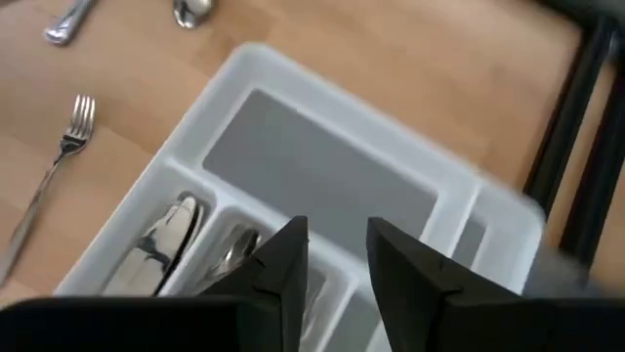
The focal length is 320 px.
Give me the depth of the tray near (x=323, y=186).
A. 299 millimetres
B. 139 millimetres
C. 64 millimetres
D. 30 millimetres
A.
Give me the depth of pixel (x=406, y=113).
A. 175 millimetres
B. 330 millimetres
B.
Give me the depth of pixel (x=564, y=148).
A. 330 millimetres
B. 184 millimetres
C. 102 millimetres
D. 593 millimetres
A.
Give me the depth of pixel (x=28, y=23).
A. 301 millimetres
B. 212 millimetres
A.
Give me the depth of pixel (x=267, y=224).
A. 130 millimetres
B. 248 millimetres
B.
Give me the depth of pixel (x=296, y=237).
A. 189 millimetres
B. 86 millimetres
B.
